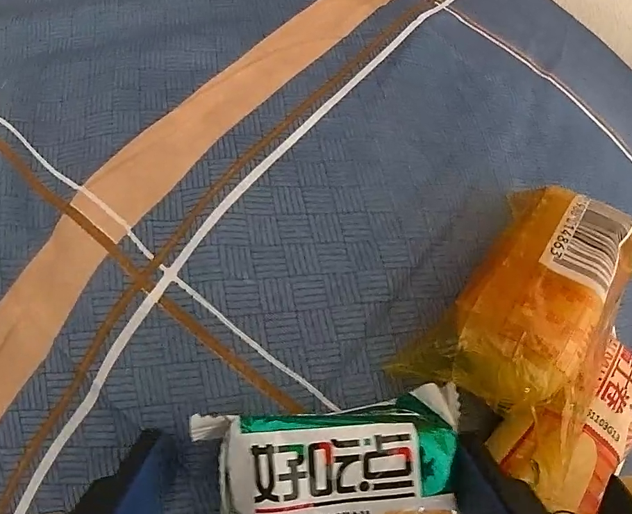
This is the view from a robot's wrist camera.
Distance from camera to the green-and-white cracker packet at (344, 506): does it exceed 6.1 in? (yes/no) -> No.
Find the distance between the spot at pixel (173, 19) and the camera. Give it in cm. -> ~16.9 cm.
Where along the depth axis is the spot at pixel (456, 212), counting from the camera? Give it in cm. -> ~15.9 cm.
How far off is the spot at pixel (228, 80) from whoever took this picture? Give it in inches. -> ~6.3 in.
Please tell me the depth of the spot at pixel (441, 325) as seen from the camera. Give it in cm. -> ~13.1 cm.
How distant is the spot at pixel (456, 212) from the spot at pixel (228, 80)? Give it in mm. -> ~104 mm.
